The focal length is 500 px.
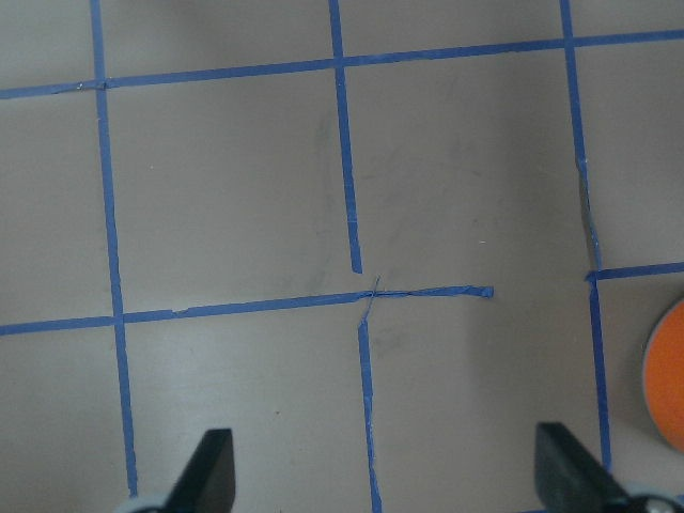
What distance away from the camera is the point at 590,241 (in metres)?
0.506

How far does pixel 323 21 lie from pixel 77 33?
0.819ft

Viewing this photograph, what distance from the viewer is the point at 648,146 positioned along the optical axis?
0.507m

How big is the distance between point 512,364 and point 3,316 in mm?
518

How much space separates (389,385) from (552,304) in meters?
0.185

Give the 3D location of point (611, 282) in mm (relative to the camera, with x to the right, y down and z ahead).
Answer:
(274, 25, 506)

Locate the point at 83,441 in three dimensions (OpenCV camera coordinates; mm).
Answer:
(-262, 186, 500)

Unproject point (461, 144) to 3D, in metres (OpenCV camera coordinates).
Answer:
(0.120, -0.116, 0.505)

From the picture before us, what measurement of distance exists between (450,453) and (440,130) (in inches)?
12.92

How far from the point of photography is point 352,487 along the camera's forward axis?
50.2 centimetres

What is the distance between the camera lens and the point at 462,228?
505 mm

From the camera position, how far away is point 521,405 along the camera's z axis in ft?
1.656

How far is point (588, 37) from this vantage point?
1.661 feet

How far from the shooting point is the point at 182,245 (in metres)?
0.502

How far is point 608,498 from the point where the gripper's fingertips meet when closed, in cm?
6.9

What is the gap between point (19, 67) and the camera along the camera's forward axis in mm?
500

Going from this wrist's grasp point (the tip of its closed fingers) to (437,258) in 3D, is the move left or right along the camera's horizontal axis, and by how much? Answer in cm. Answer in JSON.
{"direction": "right", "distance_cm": 8.4}

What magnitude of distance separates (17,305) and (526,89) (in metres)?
0.561

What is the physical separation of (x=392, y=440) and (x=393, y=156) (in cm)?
28.9

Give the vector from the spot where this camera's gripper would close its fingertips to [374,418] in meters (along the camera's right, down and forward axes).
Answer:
(0.019, 0.104, 0.343)

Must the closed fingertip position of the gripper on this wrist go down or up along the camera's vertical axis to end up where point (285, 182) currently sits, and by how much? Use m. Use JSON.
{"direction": "up", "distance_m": 0.135}

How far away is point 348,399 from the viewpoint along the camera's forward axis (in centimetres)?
50.3
